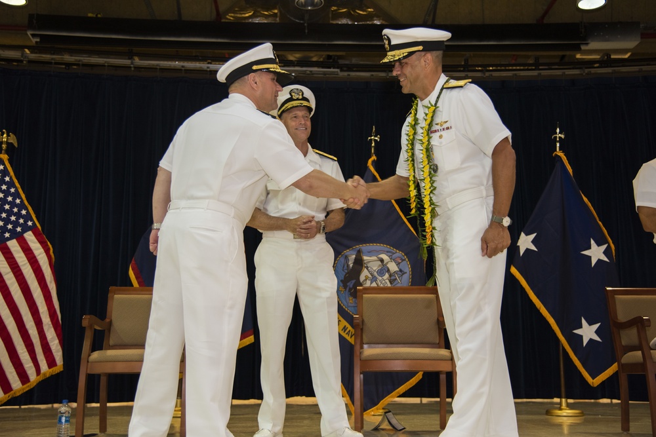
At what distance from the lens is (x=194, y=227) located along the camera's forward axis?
8.50ft

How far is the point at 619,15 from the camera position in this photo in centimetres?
698

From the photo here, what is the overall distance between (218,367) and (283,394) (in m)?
1.40

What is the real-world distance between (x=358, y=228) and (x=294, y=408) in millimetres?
1743

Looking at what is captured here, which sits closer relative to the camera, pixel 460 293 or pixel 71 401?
pixel 460 293

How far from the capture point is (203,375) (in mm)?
2502

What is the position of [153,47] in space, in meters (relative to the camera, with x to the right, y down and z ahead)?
(-1.62, -1.59, 5.85)

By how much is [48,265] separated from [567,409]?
4.57m

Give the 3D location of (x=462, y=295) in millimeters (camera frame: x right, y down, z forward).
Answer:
(587, 337, 2746)

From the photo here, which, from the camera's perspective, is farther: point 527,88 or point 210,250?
point 527,88

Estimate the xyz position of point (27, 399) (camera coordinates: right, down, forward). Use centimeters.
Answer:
(-276, 167, 580)

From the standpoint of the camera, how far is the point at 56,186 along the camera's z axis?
20.0 ft

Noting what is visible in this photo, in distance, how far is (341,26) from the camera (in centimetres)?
588

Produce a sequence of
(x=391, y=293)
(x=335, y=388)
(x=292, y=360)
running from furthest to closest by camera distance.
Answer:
(x=292, y=360)
(x=391, y=293)
(x=335, y=388)

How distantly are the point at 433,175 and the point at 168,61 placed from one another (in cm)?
414

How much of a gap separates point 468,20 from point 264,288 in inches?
184

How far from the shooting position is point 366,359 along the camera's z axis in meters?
4.30

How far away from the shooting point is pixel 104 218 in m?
6.16

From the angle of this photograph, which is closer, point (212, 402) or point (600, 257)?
point (212, 402)

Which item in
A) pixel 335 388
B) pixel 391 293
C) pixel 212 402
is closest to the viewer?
pixel 212 402

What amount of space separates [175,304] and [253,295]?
3.52 m

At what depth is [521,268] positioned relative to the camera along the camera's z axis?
5637 millimetres

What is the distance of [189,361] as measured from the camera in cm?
254
